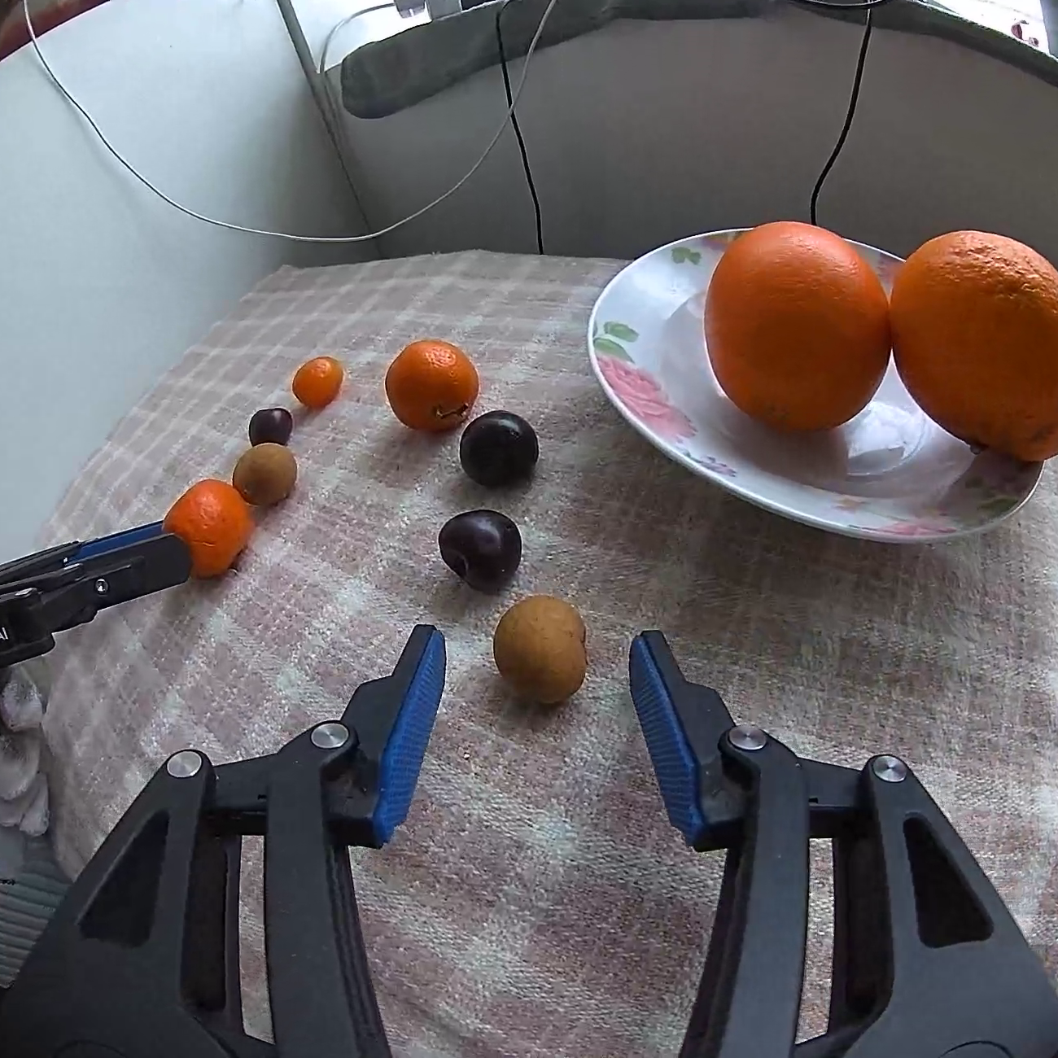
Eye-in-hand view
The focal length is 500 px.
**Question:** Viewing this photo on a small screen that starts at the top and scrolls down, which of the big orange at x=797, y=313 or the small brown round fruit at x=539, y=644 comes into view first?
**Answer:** the big orange

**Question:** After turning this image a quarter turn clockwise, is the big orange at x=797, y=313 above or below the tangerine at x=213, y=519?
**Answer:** below

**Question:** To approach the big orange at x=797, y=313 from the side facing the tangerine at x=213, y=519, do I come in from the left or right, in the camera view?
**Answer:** left

